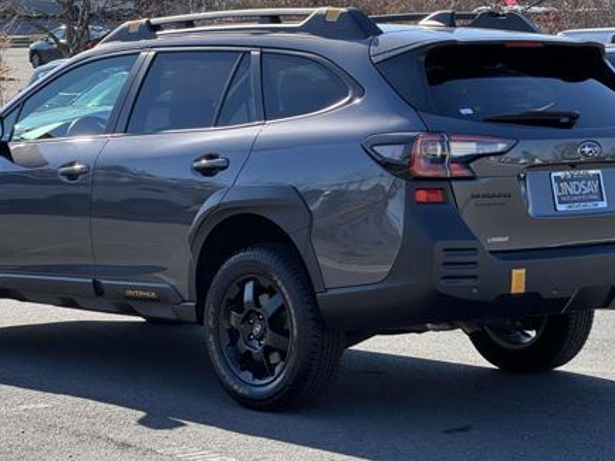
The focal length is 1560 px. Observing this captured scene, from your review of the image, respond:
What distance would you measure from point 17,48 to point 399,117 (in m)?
56.6

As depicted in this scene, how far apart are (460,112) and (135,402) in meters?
2.20

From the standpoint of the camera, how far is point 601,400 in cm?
767

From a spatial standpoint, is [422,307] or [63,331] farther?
[63,331]

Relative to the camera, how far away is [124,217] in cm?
779

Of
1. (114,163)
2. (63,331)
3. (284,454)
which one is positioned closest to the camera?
(284,454)

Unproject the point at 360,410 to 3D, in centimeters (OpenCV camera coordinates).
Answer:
(25, 86, 746)

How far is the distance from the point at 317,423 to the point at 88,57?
2513mm

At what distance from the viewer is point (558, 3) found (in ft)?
115

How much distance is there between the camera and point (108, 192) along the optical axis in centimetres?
786

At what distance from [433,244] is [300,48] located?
4.38ft

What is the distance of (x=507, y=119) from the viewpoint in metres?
6.92

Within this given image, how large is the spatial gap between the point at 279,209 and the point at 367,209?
501 mm

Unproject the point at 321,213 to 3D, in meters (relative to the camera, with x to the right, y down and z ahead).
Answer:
(0.06, -0.08, 6.94)

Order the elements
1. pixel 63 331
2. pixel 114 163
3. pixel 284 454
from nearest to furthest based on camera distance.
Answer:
1. pixel 284 454
2. pixel 114 163
3. pixel 63 331

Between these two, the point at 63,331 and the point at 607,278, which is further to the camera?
the point at 63,331

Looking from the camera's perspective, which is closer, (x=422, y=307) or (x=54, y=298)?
(x=422, y=307)

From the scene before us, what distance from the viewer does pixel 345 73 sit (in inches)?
281

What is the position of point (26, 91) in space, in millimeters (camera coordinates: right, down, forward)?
(-1581, -783, 8727)

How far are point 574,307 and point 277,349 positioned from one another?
4.49ft

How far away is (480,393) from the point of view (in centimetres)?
787

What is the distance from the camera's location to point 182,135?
768 cm

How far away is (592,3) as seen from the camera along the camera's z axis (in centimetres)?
3558
